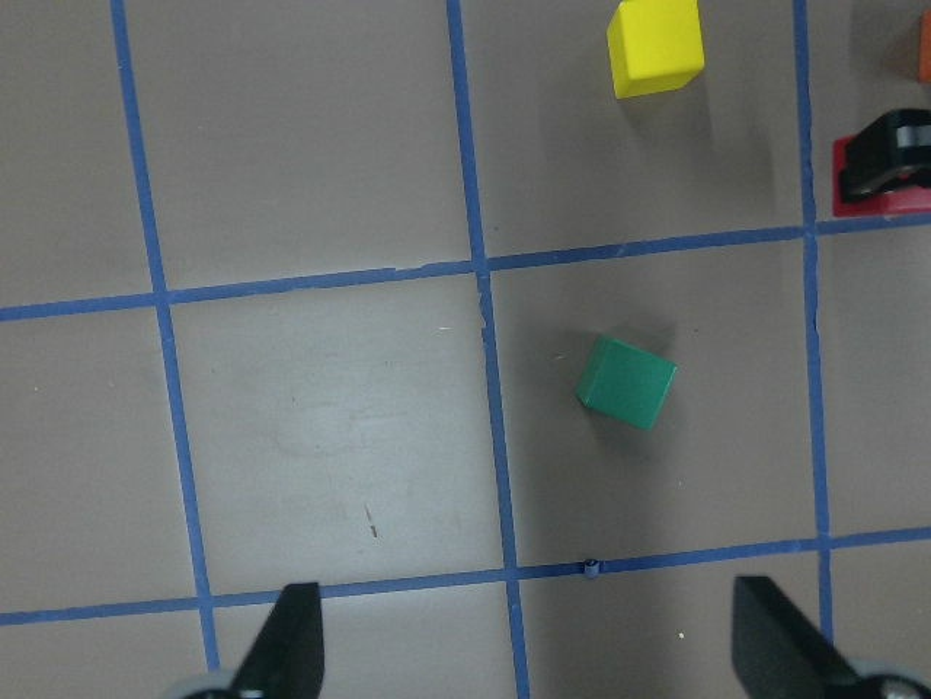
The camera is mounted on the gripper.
Where do I need to move, side to side and up and down, to be pointing at the yellow block at x=655, y=35? Use m.
Answer:
0.104 metres right and 0.227 metres up should do it.
How far ahead of your fingertips is the green block at x=626, y=382, counting only the way the gripper faces? Use m.
Answer:
0.294 metres from the fingertips.
How much should the claw move across and up or down to aim at the green block at x=626, y=382? Use m.
Answer:
Move the gripper 0.090 metres right and 0.004 metres up.
From the tips of the fingers, how far forward along the approach axis is the yellow block at x=655, y=35? Use m.
Answer:
The yellow block at x=655, y=35: 0.298 metres.
